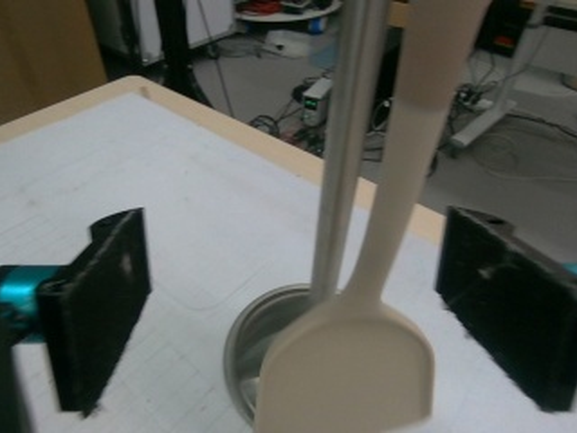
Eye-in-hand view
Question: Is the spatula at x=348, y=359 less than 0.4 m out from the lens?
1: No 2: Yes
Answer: 2

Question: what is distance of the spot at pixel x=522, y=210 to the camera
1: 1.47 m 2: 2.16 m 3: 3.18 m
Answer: 1

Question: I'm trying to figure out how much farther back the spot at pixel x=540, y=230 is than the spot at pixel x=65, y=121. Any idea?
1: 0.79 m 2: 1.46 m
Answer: 1

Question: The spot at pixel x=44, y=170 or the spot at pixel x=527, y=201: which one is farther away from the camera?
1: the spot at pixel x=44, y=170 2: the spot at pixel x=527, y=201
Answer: 2

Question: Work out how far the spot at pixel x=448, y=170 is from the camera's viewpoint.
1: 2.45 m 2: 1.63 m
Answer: 2

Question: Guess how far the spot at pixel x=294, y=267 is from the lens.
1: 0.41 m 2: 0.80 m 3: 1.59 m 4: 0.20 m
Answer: 1

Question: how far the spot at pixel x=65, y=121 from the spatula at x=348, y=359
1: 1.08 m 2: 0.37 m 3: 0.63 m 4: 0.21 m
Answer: 3

